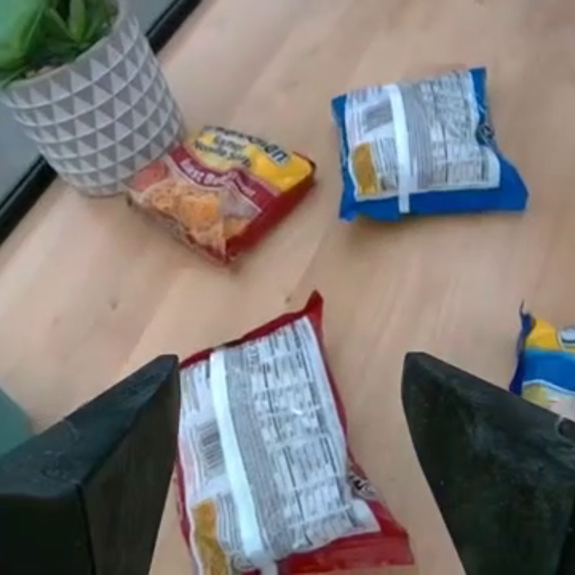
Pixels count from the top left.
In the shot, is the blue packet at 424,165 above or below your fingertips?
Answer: Above.
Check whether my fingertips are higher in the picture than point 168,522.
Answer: Yes.
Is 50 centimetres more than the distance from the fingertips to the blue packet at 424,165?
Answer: Yes.
